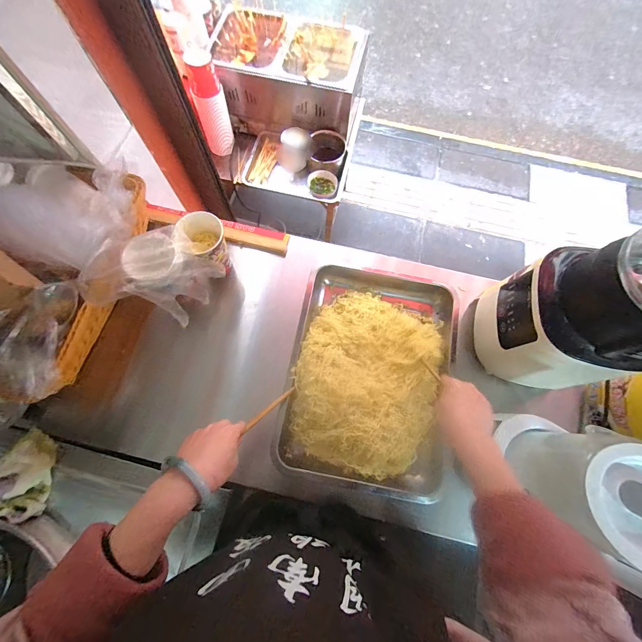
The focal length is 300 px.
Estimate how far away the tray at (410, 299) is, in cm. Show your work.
Edges: (396, 275), (351, 489)
True size ≈ 39.5 cm
Apparent size = √((396 - 351)² + (489 - 275)²) = 219 px
Distance from the camera = focal length · true size / apparent size = 300 · 39.5 / 219 = 54.1 cm
